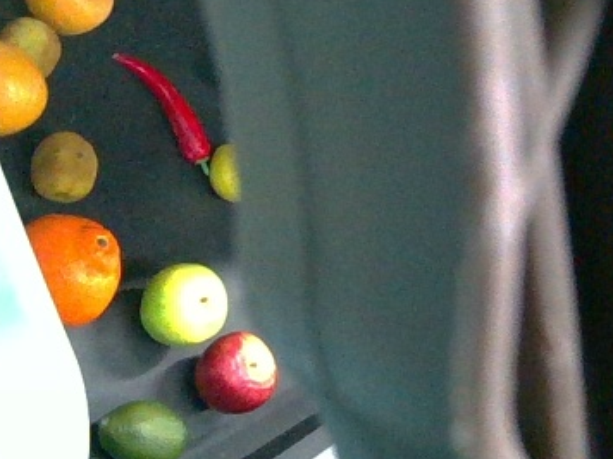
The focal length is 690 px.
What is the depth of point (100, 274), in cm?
54.2
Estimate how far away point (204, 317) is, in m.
0.650
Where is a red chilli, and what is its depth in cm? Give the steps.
Position in the image: (193, 141)
Endpoints: (134, 57), (207, 161)
Span in pixels = √((207 − 134)² + (161 − 57)²) = 127 px
Real span ≈ 14.0 cm
Distance from the camera = focal length × real span ÷ span in pixels = 690 × 14.0 ÷ 127 = 76.1 cm
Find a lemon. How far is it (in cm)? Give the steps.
Position in the image: (64, 162)
Endpoints: (64, 131), (64, 201)
Span in pixels = 201 − 131 = 70 px
Real span ≈ 6.3 cm
Distance from the camera = focal length × real span ÷ span in pixels = 690 × 6.3 ÷ 70 = 62.1 cm
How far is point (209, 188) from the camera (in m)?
0.809
